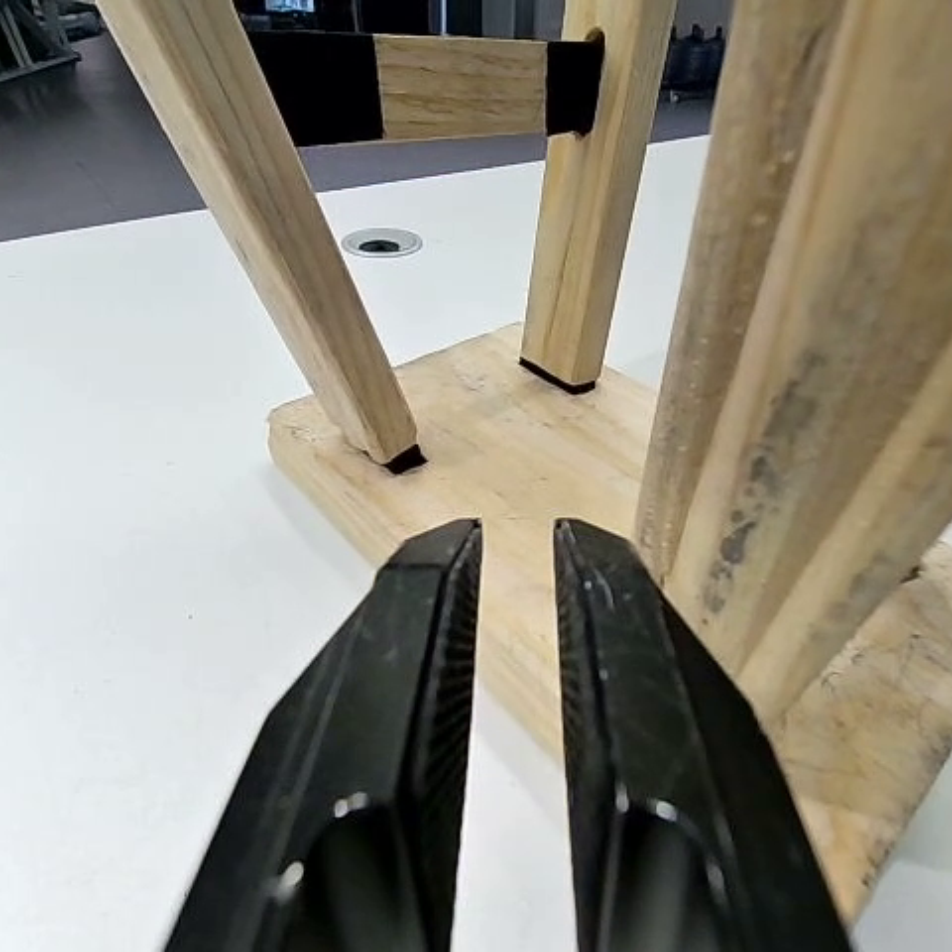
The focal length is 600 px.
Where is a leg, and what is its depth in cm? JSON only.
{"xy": [185, 48], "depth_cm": 12.5}
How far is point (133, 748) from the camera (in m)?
0.163
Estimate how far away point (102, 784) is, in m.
0.155
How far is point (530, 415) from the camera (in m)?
0.248
